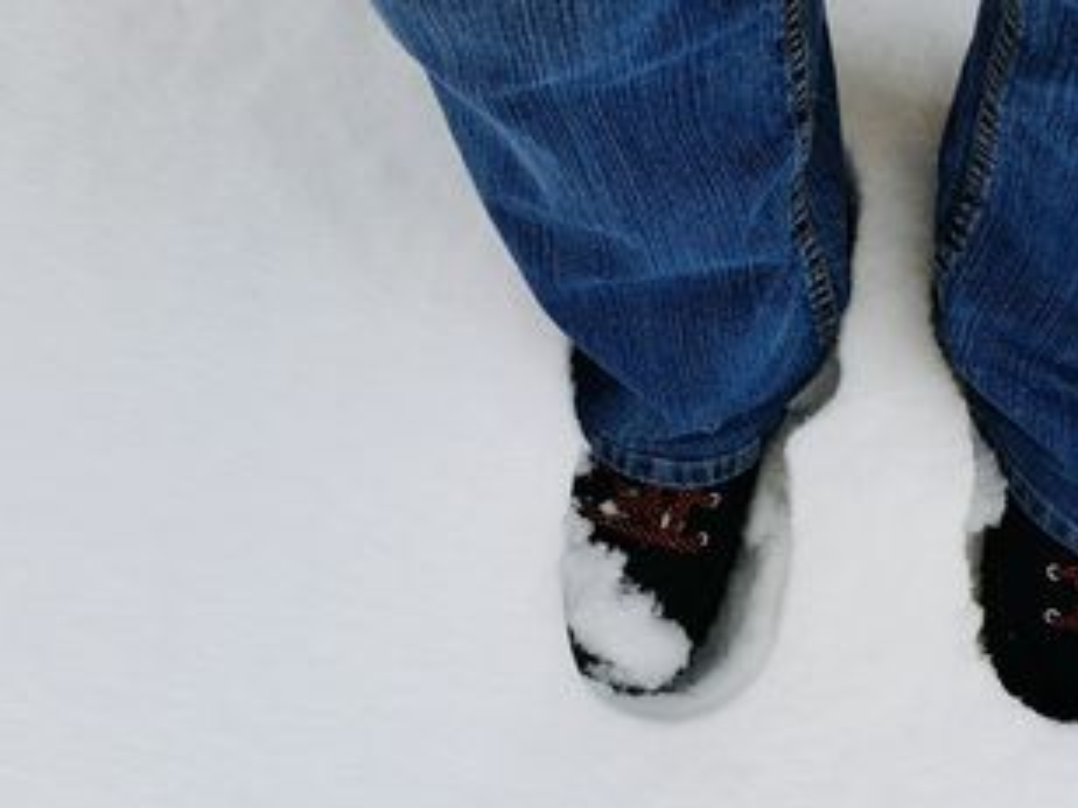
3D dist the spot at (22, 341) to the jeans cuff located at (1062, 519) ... 0.63 meters
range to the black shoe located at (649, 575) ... 1.51 meters
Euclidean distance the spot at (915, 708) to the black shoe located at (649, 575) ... 0.17 meters
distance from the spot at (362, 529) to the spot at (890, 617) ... 0.32 meters
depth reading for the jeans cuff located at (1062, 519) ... 1.49 meters
